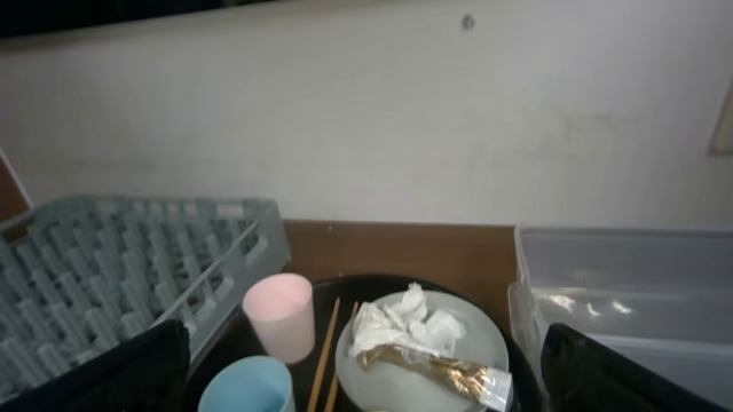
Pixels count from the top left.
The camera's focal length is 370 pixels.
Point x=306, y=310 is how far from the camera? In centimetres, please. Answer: 40.8 centimetres or so.
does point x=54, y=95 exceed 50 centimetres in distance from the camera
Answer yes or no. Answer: Yes.
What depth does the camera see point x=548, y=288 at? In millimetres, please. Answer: Approximately 506 millimetres.
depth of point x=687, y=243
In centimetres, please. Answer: Roughly 46.8 centimetres.
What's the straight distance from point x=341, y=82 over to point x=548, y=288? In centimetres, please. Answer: Just about 43.6 centimetres.
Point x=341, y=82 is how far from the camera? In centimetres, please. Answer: It's 60.4 centimetres away.
